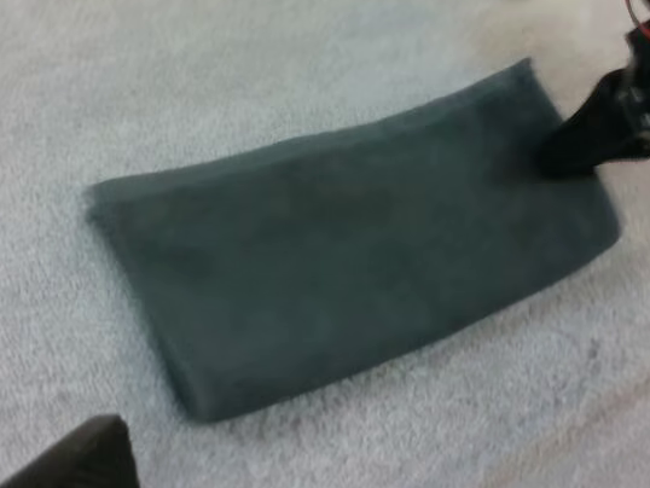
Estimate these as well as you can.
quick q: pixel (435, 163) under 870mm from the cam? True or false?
true
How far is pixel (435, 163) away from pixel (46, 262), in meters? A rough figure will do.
Just about 0.19m.
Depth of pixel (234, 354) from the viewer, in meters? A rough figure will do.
Its depth is about 0.31m.
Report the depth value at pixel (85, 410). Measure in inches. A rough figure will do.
Roughly 11in from the viewpoint.
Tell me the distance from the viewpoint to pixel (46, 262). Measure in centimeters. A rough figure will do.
It's about 29cm away.
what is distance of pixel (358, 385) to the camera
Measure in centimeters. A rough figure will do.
32cm or so.
